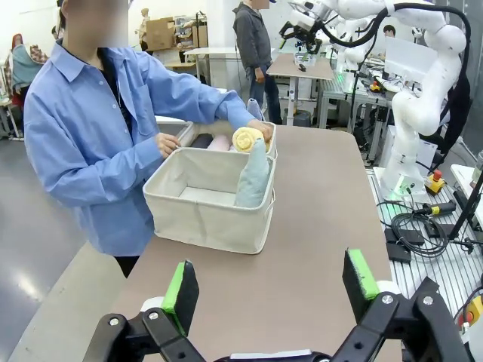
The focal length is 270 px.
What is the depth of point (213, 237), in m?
0.618
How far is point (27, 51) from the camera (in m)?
2.453
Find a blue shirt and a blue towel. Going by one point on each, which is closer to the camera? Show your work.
Blue shirt: at (94, 167), depth: about 56.1 cm
Blue towel: at (255, 173), depth: about 64.1 cm
Comparison: 56.1 < 64.1
Closer to the camera: blue shirt
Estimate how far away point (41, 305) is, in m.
1.310
